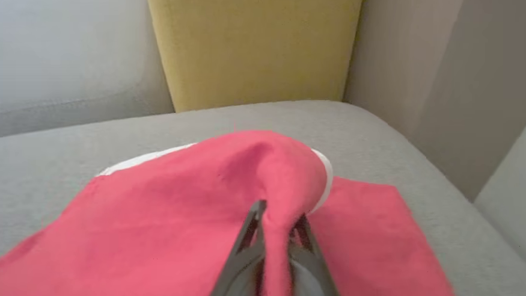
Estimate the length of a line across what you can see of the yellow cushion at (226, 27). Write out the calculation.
Real size ≈ 30.8 cm
Endpoints: (154, 27), (355, 27)
Size in pixels = 355 − 154 = 201 px
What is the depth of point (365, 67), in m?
0.47
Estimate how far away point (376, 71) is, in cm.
45.0
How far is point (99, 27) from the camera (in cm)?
65.4
